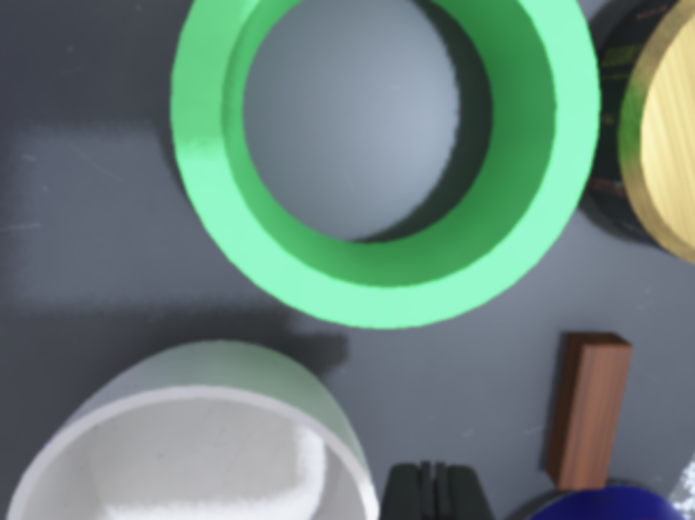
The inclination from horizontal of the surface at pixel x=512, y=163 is 90°.
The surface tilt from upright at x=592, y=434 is 90°.
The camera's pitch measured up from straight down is 15°.
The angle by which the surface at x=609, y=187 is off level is 90°.
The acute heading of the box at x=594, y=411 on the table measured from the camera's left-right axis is 87°.
